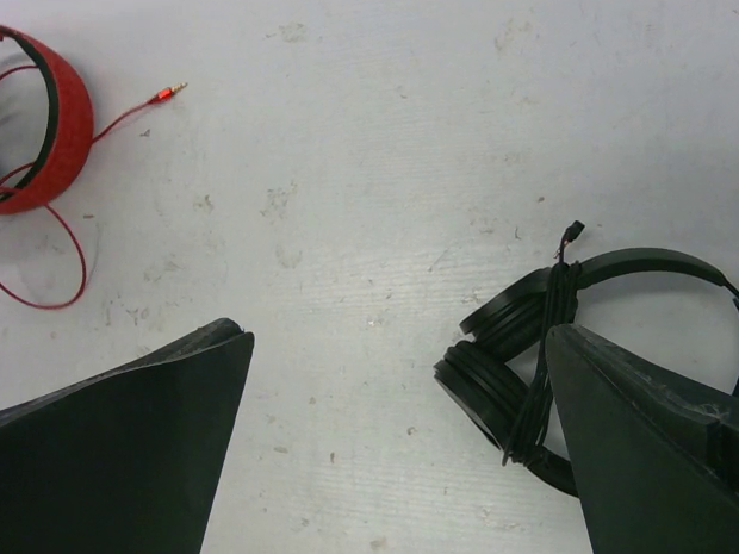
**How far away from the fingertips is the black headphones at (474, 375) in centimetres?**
15.4

